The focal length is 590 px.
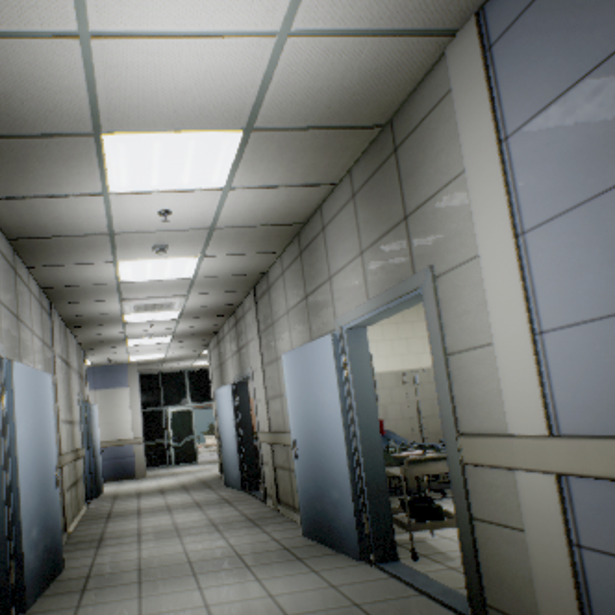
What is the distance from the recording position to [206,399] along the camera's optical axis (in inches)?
797

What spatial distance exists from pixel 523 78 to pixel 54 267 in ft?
17.1

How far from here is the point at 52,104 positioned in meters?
3.36

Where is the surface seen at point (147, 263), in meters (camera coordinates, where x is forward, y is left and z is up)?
(6.85, 1.92, 0.50)

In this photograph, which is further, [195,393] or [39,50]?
[195,393]

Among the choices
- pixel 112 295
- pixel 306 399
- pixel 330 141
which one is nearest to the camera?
pixel 330 141

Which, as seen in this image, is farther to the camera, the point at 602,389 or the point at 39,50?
the point at 39,50

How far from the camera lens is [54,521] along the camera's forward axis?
5.47 meters

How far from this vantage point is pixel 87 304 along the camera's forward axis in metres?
8.50

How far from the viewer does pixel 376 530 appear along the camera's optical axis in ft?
16.8

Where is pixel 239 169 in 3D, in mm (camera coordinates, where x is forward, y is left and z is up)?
(4676, 556, 1068)

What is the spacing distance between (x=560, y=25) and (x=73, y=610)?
16.1ft

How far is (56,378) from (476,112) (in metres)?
6.62

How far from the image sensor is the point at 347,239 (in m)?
5.25

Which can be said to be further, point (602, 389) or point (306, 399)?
point (306, 399)

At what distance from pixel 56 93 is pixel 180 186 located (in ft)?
5.26

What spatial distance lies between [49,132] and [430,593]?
13.2 ft

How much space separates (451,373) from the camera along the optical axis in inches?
148

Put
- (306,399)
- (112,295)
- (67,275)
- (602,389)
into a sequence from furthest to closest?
(112,295) → (67,275) → (306,399) → (602,389)

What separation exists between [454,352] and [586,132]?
4.80 ft

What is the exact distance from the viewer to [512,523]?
128 inches

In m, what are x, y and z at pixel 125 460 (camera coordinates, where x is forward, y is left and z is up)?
(15.96, 5.19, -4.34)

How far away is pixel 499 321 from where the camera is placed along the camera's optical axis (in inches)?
127
